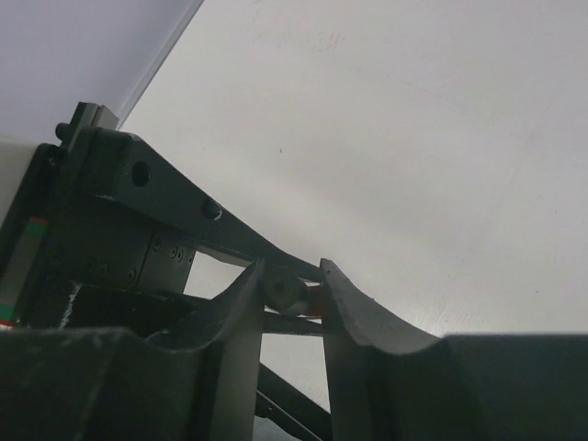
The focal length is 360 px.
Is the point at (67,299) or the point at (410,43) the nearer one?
point at (67,299)
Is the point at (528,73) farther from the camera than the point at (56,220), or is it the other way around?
point at (528,73)
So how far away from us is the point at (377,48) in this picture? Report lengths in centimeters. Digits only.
54.1
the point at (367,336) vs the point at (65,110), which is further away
point at (65,110)
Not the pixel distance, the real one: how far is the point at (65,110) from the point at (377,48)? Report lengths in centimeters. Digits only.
53.2
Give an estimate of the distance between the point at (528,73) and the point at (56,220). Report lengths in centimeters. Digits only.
57.3
